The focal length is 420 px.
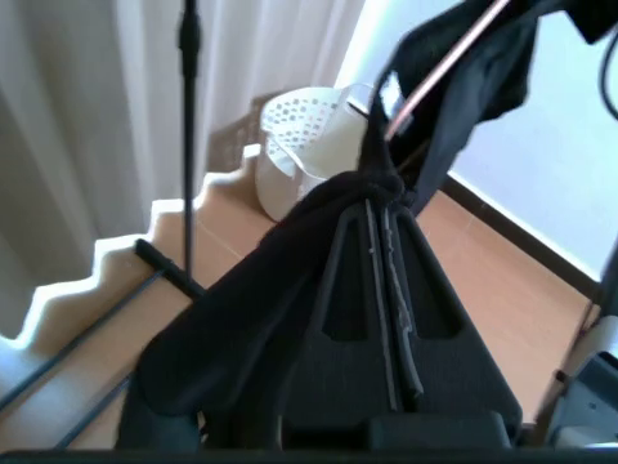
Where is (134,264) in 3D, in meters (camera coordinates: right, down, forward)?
(-0.506, 0.096, 1.270)

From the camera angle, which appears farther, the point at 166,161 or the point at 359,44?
the point at 359,44

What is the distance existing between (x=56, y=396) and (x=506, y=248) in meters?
1.57

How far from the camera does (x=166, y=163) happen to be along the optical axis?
121.5 centimetres

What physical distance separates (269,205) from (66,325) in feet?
2.18

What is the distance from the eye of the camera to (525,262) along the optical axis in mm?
1629

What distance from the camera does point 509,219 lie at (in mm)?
1614

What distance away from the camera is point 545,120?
1.32m

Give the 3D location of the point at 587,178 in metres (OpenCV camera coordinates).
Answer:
(0.950, -0.183, 1.344)

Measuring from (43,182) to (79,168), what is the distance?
0.385 feet

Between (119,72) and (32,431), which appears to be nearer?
(119,72)

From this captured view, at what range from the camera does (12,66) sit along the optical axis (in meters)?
0.68

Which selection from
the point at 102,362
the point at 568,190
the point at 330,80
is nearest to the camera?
the point at 102,362

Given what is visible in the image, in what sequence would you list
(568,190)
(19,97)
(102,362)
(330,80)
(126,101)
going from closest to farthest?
(19,97) < (126,101) < (102,362) < (568,190) < (330,80)

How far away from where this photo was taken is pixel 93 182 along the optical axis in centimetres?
102.5

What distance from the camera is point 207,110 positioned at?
3.874 ft

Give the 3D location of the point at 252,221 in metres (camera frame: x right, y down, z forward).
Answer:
(-0.186, -0.038, 1.450)

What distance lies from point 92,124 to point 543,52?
1.25 metres

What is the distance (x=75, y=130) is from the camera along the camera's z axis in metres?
0.88

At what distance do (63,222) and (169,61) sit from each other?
43.2cm

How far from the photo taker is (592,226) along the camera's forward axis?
142.8 centimetres

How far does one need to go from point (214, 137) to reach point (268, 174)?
19.6 centimetres

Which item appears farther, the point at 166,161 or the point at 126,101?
the point at 166,161
